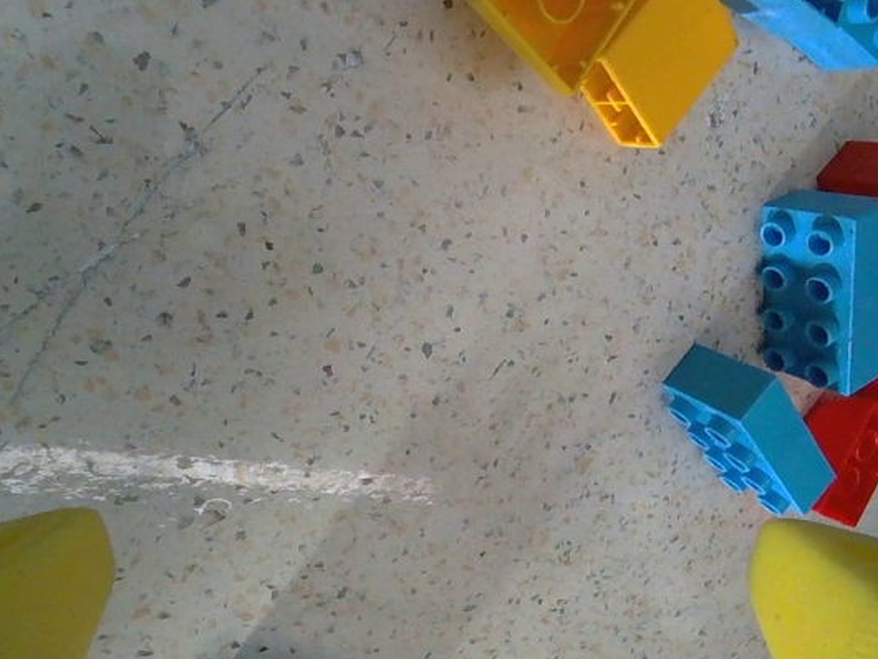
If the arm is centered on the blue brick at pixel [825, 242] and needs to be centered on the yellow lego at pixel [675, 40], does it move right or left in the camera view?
left

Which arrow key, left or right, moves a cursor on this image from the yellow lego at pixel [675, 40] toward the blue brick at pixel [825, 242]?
right

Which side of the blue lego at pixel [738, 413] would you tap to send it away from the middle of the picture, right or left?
left

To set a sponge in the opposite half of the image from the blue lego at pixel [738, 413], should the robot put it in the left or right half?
left

